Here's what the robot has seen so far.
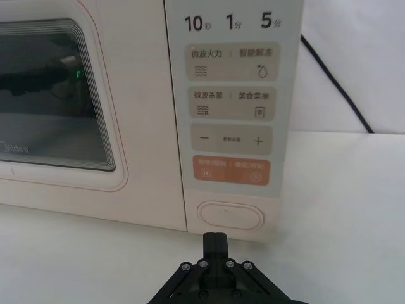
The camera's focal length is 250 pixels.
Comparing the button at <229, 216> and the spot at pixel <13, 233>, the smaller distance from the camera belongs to the button at <229, 216>.
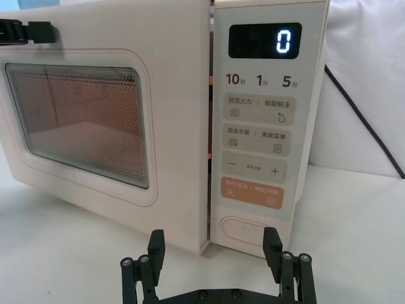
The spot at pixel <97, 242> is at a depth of 0.296 meters.
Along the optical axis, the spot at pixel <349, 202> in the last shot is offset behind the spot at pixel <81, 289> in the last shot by 0.131 meters.
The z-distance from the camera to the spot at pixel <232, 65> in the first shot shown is 0.152 meters.
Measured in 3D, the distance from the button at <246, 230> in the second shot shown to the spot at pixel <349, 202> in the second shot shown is 0.214 meters.
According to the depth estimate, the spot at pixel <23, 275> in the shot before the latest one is 0.221 meters from the camera.
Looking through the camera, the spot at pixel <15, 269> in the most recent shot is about 0.262 meters away.
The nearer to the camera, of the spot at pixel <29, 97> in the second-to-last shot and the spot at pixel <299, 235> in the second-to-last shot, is the spot at pixel <29, 97> in the second-to-last shot.
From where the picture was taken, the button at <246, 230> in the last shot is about 0.248 meters away.
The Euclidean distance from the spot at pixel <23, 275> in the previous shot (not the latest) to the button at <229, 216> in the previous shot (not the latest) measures 0.192 meters.
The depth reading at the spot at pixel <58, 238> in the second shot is 0.302 meters.
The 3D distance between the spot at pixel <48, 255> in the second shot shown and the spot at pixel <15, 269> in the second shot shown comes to 0.030 meters.
